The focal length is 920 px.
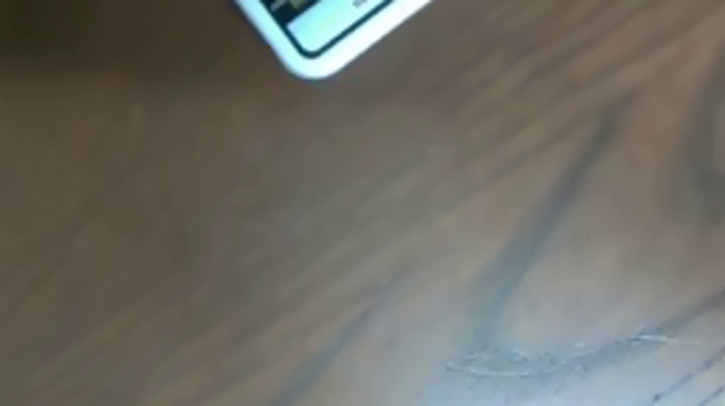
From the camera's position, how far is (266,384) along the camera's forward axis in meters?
0.304

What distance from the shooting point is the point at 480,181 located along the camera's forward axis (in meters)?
0.307

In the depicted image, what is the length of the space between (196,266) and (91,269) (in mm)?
34

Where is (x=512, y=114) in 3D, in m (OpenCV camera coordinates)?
(0.050, -0.030, 0.308)

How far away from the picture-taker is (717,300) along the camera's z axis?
1.013 ft

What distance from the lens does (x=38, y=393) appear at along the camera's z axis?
0.991 ft

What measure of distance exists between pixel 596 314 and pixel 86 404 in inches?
6.62

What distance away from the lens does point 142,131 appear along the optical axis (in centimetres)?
30.4

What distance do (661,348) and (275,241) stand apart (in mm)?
132

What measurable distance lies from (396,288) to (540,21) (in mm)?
103

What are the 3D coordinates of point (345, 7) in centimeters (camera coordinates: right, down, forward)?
(-0.5, -6.3, 29.2)

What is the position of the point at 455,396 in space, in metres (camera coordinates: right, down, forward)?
(0.030, 0.062, 0.306)

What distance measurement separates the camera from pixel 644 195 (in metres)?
0.309

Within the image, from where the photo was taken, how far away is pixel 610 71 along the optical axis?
30.9 cm

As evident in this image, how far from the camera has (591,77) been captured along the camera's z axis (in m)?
0.309

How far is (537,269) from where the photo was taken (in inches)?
12.10

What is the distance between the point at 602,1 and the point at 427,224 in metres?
0.097

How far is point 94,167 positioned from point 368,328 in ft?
0.342
